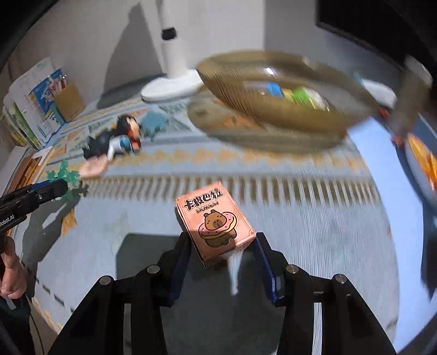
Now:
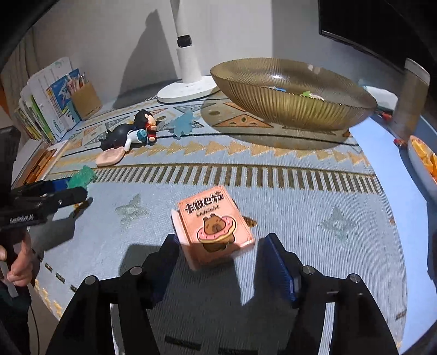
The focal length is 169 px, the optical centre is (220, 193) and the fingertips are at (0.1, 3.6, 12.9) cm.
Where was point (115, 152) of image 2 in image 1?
[99, 163]
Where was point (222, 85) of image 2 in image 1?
[209, 86]
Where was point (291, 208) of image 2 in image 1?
[286, 223]
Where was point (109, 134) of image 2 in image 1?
[91, 142]
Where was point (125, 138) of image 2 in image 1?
[107, 148]
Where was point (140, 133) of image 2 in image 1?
[122, 141]
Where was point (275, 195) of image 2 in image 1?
[270, 209]
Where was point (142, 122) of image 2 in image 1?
[124, 128]
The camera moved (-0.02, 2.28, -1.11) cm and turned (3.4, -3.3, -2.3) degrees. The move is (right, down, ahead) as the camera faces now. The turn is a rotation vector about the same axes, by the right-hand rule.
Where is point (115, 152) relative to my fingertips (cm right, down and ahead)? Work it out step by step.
In image 1: (99, 163)
Lens distortion: large, but it has little effect on this depth
With the camera's turn undone = (99, 163) rotated by (-3.4, 3.3, 2.3) degrees = (115, 170)
Shift in y = 170 - 152 = 18 px
Pixels from centre = 170 - 193 = -23 px
Depth = (focal length · move down - pixels from centre · move ahead) / shift = (169 · 2.28 - (-23) · (-1.11)) / 18 = (385.32 - 25.53) / 18 = 359.79 / 18 = 20.0 cm
Right of the camera ≈ -14.8 cm
Down from the camera ≈ -5.7 cm
Offset = (right, down, depth) - fingertips = (-14.8, -5.7, 20.0) - (0.1, 3.6, 12.9) = (-14.9, -9.3, 7.1) cm
If I closed now, would that point be between the fingertips? no
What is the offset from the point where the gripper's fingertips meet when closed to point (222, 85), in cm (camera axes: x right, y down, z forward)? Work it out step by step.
In image 1: (209, 86)
Lens distortion: too large to triangulate
Estimated depth ≈ 17.6 cm
Right of the camera ≈ 0.3 cm
Down from the camera ≈ -13.3 cm
Offset = (right, down, depth) - fingertips = (0.3, -13.3, 17.6) - (0.1, 3.6, 12.9) = (0.2, -16.9, 4.7) cm
If I closed now, would that point be between the fingertips? no
